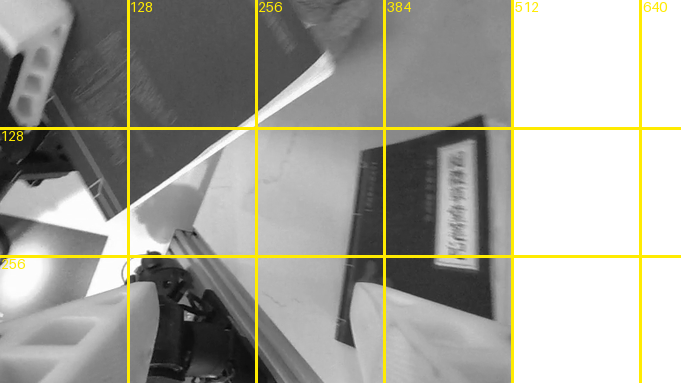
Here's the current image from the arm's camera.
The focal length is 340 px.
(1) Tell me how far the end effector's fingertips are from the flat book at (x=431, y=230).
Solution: approx. 218 millimeters
